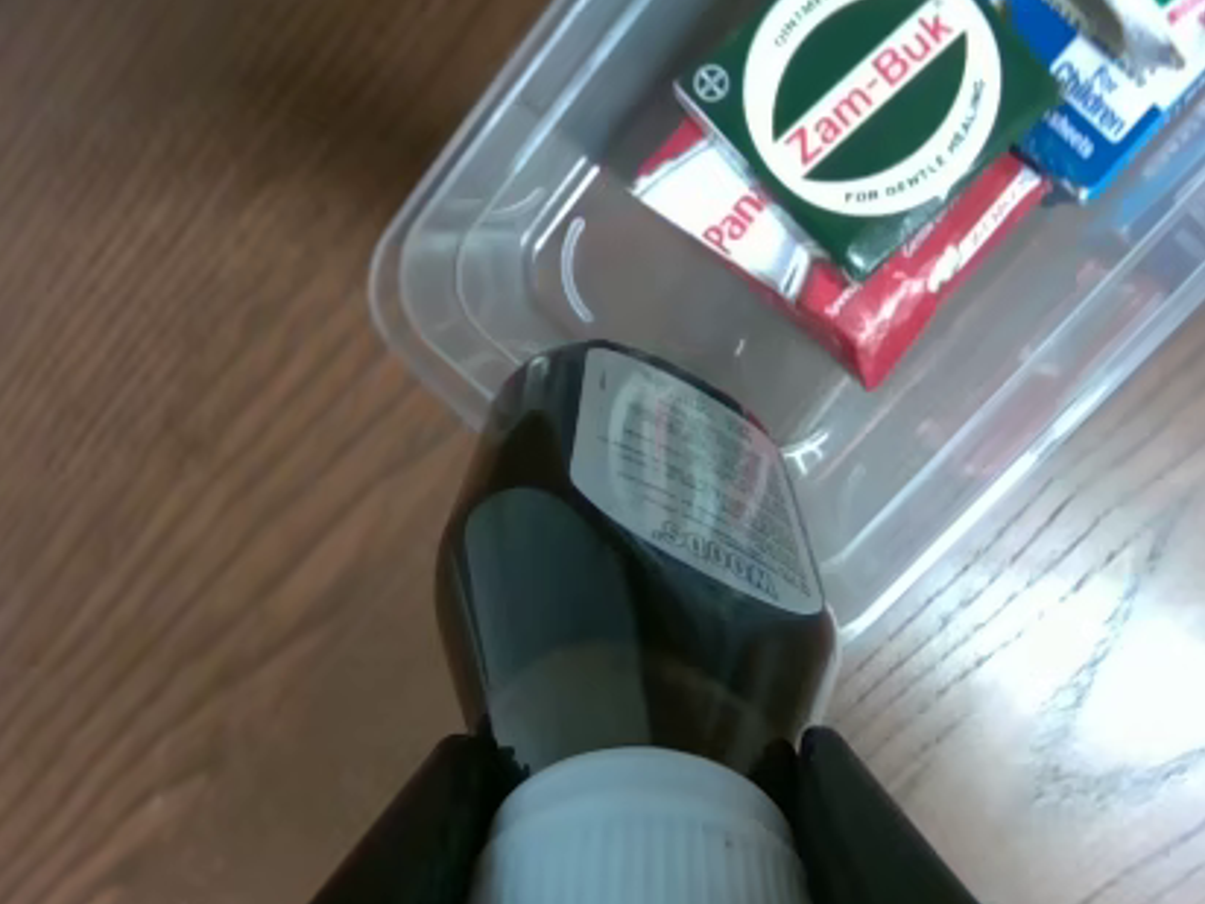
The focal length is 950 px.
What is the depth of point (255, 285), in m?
0.302
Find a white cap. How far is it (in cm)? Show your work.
Location: (639, 867)
Edges: (481, 858), (796, 858)
Size in pixels = 796 − 481 = 315 px
Physical size ≈ 2.6 cm
Depth = focal length × physical size ÷ size in pixels = 950 × 2.6 ÷ 315 = 7.8 cm
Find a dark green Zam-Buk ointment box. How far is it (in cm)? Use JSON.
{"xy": [873, 89], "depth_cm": 20.9}
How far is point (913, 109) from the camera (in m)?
0.208
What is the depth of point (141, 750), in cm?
33.7
